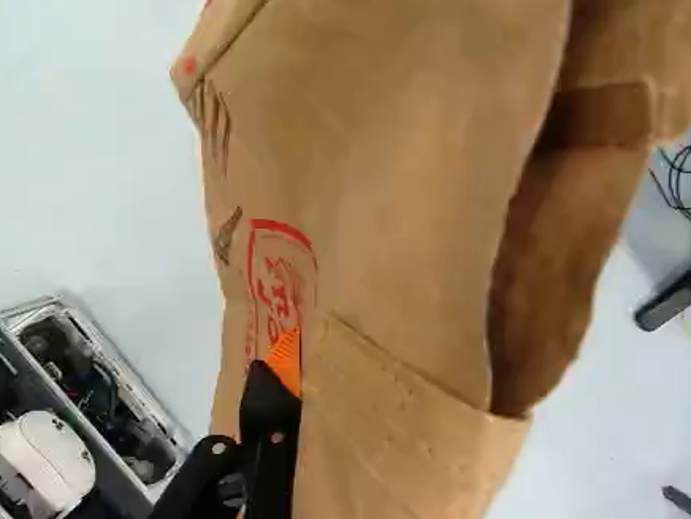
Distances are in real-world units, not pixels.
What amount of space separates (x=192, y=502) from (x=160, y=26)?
111.9cm

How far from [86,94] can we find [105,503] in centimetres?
92.8

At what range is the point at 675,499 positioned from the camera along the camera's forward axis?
4.202 feet

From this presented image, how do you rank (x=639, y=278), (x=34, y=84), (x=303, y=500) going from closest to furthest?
(x=303, y=500) → (x=34, y=84) → (x=639, y=278)

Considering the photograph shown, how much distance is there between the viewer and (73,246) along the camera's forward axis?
0.91m

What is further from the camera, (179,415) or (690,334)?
(690,334)

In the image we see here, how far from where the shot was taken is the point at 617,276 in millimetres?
1202

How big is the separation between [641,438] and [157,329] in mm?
1546

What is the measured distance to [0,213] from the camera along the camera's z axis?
87.6 centimetres

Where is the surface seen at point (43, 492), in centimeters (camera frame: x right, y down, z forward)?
(-47.0, 36.3, 51.7)

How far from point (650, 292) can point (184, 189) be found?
139.2cm

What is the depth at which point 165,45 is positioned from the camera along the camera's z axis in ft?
3.03

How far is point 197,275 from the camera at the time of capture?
97.4cm

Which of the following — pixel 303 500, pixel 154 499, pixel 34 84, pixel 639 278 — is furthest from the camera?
pixel 639 278

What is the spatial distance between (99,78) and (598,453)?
5.930 feet

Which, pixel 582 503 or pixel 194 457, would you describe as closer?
pixel 194 457

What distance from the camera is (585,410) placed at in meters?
1.23

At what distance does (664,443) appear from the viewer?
1.30 m

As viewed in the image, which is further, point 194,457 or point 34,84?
point 34,84

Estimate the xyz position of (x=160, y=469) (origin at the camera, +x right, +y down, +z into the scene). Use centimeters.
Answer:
(-45.2, 51.3, 85.3)

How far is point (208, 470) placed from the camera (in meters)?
0.11

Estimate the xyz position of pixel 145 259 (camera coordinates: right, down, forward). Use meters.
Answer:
(-0.526, 0.000, 0.946)

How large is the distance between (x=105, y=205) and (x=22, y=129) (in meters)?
0.27
